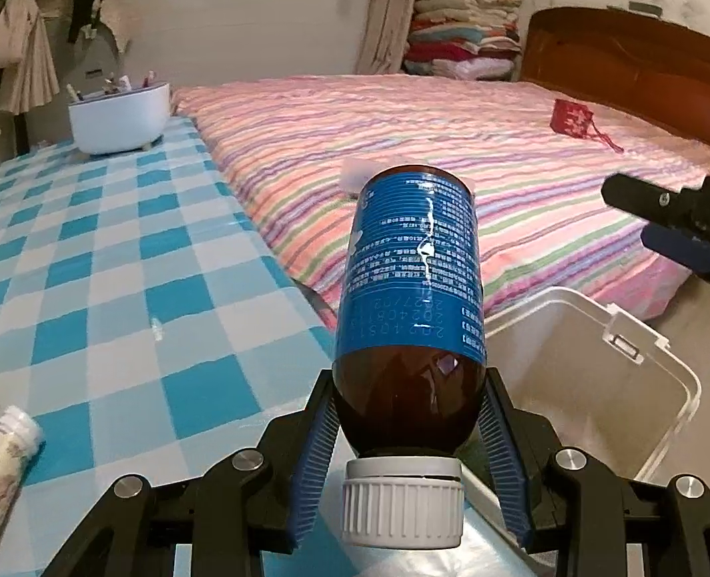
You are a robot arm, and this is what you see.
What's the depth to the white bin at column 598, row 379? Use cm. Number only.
32.8

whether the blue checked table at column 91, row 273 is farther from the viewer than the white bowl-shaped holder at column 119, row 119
Nope

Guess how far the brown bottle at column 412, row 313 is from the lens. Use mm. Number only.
96

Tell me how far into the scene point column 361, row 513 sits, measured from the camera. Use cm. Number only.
7.6

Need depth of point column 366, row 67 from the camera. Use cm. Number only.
273.3

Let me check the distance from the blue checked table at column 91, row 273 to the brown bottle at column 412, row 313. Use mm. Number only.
377

